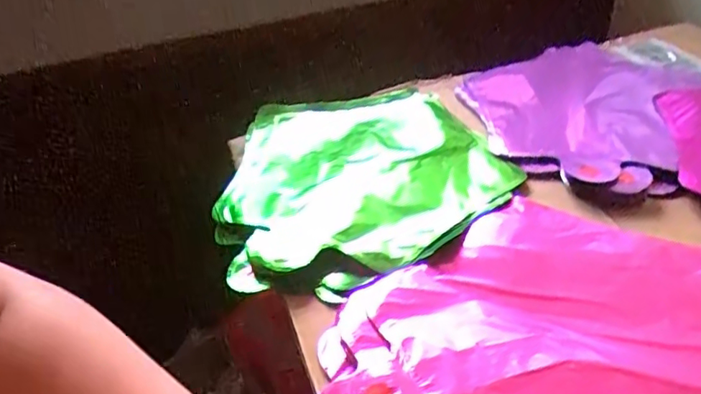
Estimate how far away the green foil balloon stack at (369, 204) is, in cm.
49.7
